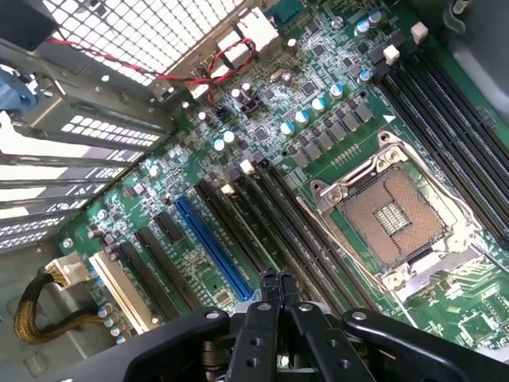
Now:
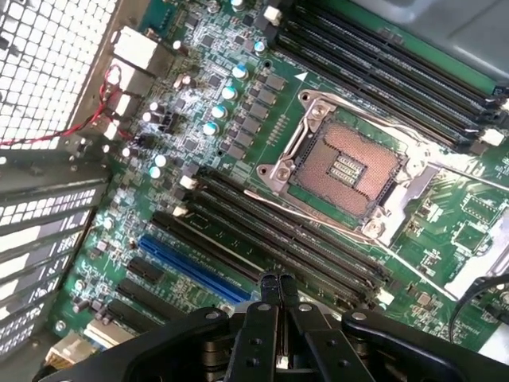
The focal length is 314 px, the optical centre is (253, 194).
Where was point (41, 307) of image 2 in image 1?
[61, 219]
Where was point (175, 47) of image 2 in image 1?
[289, 44]
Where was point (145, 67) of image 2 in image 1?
[258, 50]
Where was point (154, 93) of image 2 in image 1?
[249, 75]
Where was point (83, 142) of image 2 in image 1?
[170, 90]
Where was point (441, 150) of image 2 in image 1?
[485, 238]
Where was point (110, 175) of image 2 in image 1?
[175, 129]
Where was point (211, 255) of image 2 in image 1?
[236, 241]
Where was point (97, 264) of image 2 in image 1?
[126, 203]
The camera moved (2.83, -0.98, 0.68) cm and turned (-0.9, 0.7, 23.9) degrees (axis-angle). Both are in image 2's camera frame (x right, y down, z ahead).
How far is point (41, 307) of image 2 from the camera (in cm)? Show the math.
Same point in image 1: (61, 219)
Lens distortion: small
Without the rotation = (61, 219) rotated by (0.9, -0.7, -23.9) degrees = (82, 291)
Parallax in x = 82 - 41 = 41 px
Pixels from centre = 82 - 253 = -171 px
Depth = (focal length × move right - pixels from centre × move ahead) / parallax = (314 × 2.83 - (-171) × 0.68) / 41 = (888.62 - (-116.28)) / 41 = 1004.9 / 41 = 24.5 cm
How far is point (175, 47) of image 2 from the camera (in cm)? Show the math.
Same point in image 1: (289, 44)
Lens distortion: small
Without the rotation = (289, 44) rotated by (0.9, -0.7, -23.9) degrees = (220, 37)
Parallax in x = 220 - 175 = 45 px
Pixels from centre = 220 - 253 = -33 px
Depth = (focal length × move right - pixels from centre × move ahead) / parallax = (314 × 2.83 - (-33) × 0.68) / 45 = (888.62 - (-22.44)) / 45 = 911.06 / 45 = 20.2 cm
